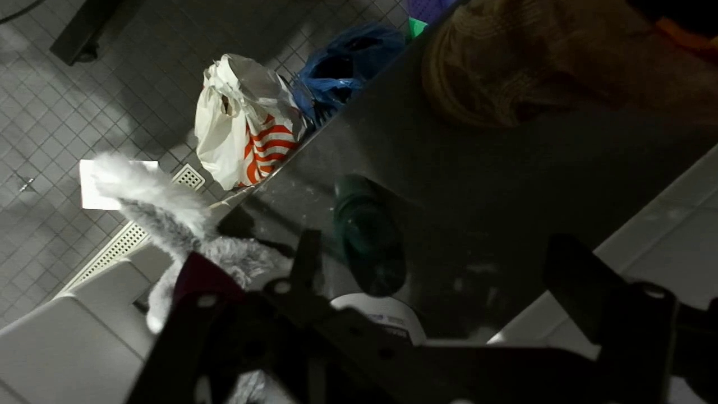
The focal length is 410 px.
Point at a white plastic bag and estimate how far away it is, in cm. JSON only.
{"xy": [250, 125], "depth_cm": 96.5}
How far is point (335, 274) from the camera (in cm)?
30.6
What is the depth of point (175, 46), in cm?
110.8
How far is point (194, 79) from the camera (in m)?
1.125
